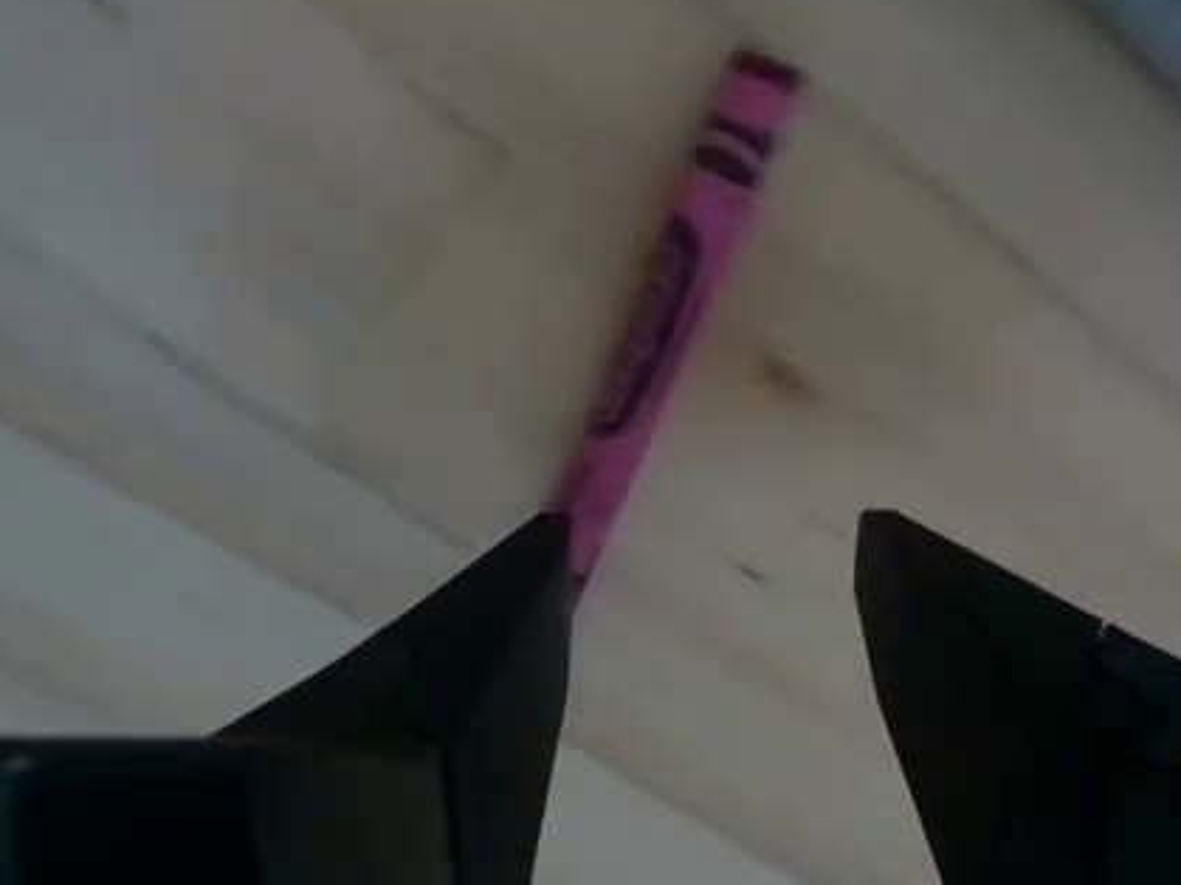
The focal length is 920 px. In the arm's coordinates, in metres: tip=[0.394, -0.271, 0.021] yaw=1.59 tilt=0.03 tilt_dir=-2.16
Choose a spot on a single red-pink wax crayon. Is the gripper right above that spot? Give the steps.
Single red-pink wax crayon: at (666, 319)
Where the gripper would land: (717, 463)
Gap right in the image ≈ -0.007 m
Gap up in the image ≈ 0.022 m
Image right, in the arm's axes = (cos(yaw), sin(yaw)) = (cos(1.59), sin(1.59)) = (-0.019, 1.000)
Image up, in the arm's axes = (-sin(yaw), cos(yaw)) = (-1.000, -0.019)
Move = gap right * image right + gap up * image up = -0.007 * (-0.019, 1.000) + 0.022 * (-1.000, -0.019) = (-0.022, -0.007) m
Target = tip + move = (0.394, -0.271) + (-0.022, -0.007) = (0.372, -0.278) m
Length of the move = sqrt((-0.022)^2 + (-0.007)^2) = 0.023 m
Lined up (within 0.02 m)? 0.023 >= 0.02, so no
